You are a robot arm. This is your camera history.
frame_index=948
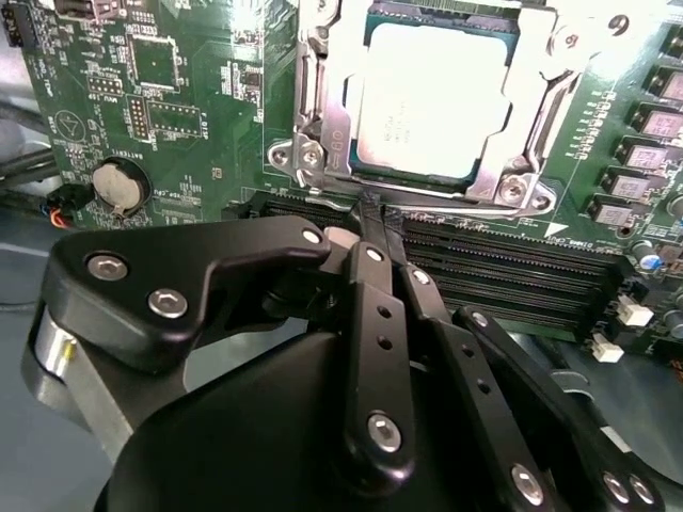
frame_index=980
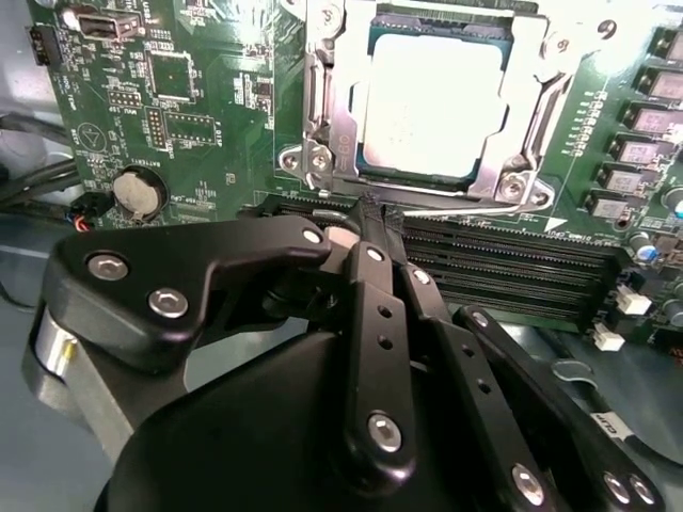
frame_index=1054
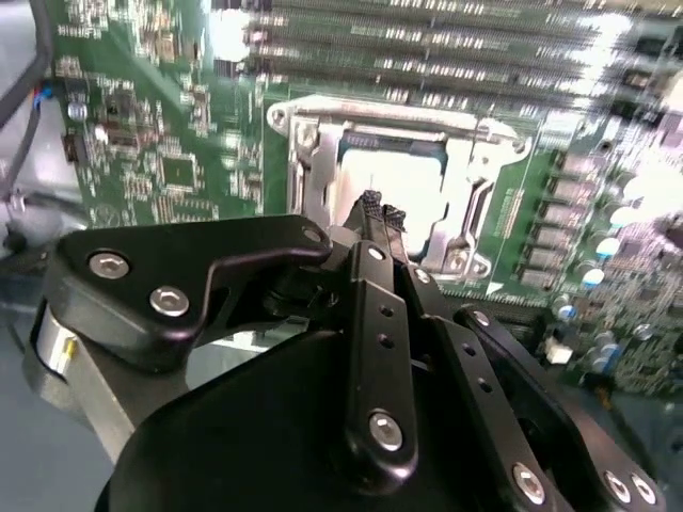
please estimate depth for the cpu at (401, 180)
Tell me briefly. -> The camera depth at the cpu at (401, 180) is 16.8 cm.
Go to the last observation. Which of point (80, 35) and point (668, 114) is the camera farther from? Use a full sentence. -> Comparing point (80, 35) with point (668, 114), the object at greater depth is point (80, 35).
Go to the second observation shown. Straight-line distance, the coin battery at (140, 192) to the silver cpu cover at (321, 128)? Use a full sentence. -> The estimated distance from the silver cpu cover at (321, 128) to the coin battery at (140, 192) is 8.4 cm.
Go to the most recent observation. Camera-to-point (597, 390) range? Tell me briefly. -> The camera is separated from point (597, 390) by 21.0 cm.
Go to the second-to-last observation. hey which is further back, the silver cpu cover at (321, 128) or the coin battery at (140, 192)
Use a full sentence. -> Of the silver cpu cover at (321, 128) and the coin battery at (140, 192), the one sitting further away is the coin battery.
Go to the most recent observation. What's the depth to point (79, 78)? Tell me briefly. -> From the lens, point (79, 78) is about 17.1 cm away.
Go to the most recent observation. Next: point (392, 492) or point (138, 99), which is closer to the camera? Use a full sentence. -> Comparing point (392, 492) with point (138, 99), the nearer to the camera is point (392, 492).
